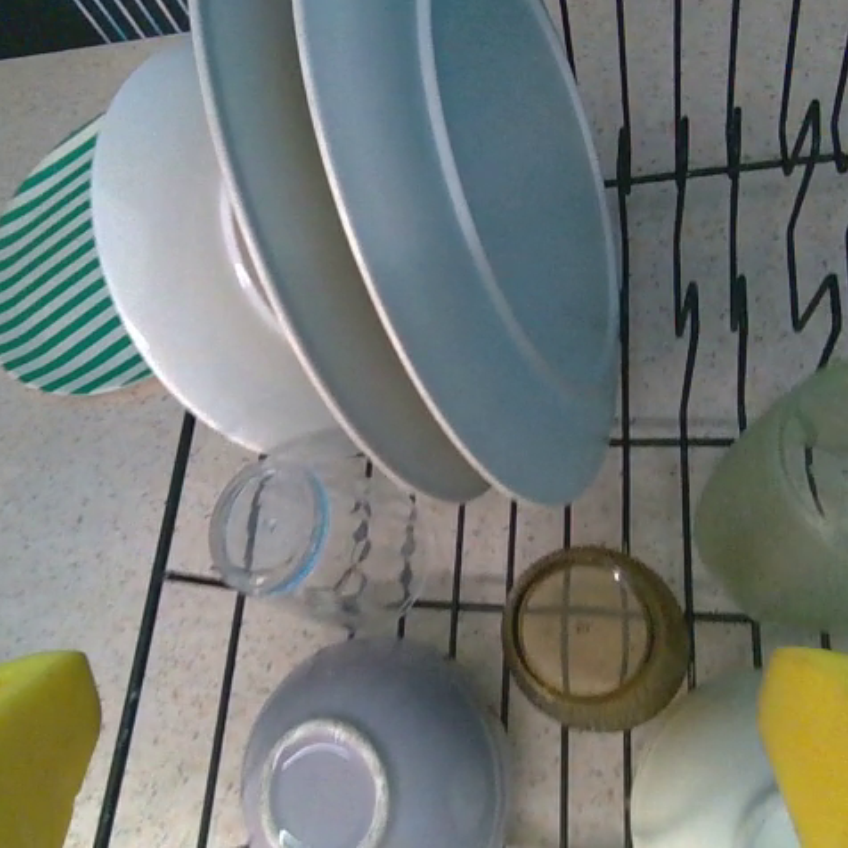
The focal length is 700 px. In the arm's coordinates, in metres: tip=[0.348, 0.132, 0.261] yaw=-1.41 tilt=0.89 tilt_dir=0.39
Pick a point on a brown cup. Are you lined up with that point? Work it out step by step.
Brown cup: pixel (595, 638)
Spot straight below the gripper: (556, 707)
Gap right in the image ≈ 0.015 m
Gap up in the image ≈ 0.020 m
Image right, in the arm's axes = (cos(yaw), sin(yaw)) = (cos(-1.41), sin(-1.41)) = (0.160, -0.987)
Image up, in the arm's axes = (-sin(yaw), cos(yaw)) = (0.987, 0.160)
Move = gap right * image right + gap up * image up = 0.015 * (0.160, -0.987) + 0.020 * (0.987, 0.160) = (0.022, -0.012) m
Goal = tip + move = (0.348, 0.132) + (0.022, -0.012) = (0.370, 0.120) m
Distance to move = sqrt(0.022^2 + (-0.012)^2) = 0.025 m
Lined up (within 0.02 m)? 0.025 >= 0.02, so no
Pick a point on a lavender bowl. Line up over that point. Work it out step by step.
Lavender bowl: pixel (360, 759)
Spot straight below the gripper: (556, 707)
Gap right in the image ≈ -0.070 m
Gap up in the image ≈ -0.016 m
Image right, in the arm's axes = (cos(yaw), sin(yaw)) = (cos(-1.41), sin(-1.41)) = (0.160, -0.987)
Image up, in the arm's axes = (-sin(yaw), cos(yaw)) = (0.987, 0.160)
Move = gap right * image right + gap up * image up = -0.070 * (0.160, -0.987) + (-0.016) * (0.987, 0.160) = (-0.027, 0.067) m
Goal = tip + move = (0.348, 0.132) + (-0.027, 0.067) = (0.321, 0.199) m
Distance to move = sqrt((-0.027)^2 + 0.067^2) = 0.072 m
Lined up before moving (within 0.02 m)? 0.072 >= 0.02, so no
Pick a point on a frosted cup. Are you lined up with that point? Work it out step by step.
Frosted cup: pixel (841, 492)
Spot straight below the gripper: (556, 707)
Gap right in the image ≈ 0.087 m
Gap up in the image ≈ 0.052 m
Image right, in the arm's axes = (cos(yaw), sin(yaw)) = (cos(-1.41), sin(-1.41)) = (0.160, -0.987)
Image up, in the arm's axes = (-sin(yaw), cos(yaw)) = (0.987, 0.160)
Move = gap right * image right + gap up * image up = 0.087 * (0.160, -0.987) + 0.052 * (0.987, 0.160) = (0.065, -0.078) m
Goal = tip + move = (0.348, 0.132) + (0.065, -0.078) = (0.413, 0.054) m
Distance to move = sqrt(0.065^2 + (-0.078)^2) = 0.102 m
Lined up (within 0.02 m)? 0.102 >= 0.02, so no
